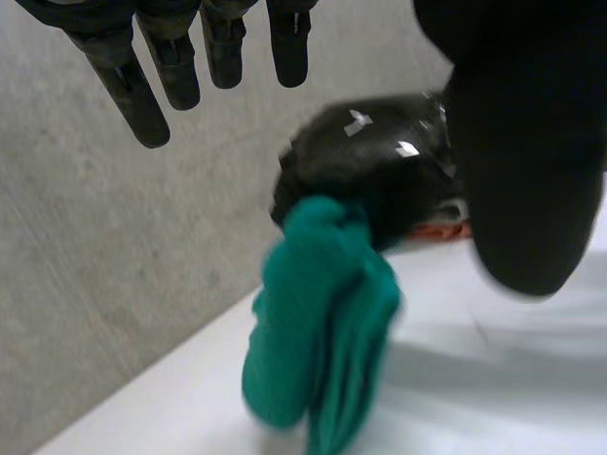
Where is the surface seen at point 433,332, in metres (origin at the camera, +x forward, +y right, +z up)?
(0.415, 0.141, -0.115)

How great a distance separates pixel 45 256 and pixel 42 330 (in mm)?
113

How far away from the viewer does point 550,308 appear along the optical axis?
0.373m

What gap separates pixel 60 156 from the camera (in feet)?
1.999

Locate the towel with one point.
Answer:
(321,354)

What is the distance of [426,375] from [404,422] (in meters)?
0.056

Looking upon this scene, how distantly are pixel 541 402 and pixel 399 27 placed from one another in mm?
1229

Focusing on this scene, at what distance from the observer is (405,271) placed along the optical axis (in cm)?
57.9

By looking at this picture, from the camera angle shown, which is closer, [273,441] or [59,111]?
[273,441]

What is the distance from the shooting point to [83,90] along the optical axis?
2.092 feet

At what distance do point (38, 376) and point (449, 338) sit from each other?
586mm

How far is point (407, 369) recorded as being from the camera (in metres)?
0.377

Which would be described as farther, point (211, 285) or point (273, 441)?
point (211, 285)

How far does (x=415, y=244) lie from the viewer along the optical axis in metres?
0.659

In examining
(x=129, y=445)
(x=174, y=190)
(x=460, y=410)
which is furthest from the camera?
(x=174, y=190)

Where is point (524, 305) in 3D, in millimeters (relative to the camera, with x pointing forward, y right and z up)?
(392, 228, -81)

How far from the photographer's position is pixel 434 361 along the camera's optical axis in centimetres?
37.3

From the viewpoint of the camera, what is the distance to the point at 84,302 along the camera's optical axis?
613mm
